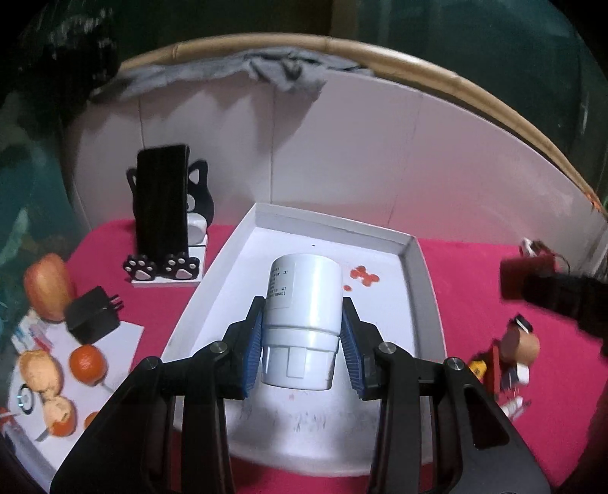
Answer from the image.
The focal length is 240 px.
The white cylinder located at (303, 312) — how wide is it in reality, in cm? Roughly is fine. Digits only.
3
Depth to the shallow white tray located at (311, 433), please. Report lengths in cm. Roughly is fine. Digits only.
16
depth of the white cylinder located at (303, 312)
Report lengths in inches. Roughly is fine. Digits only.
4
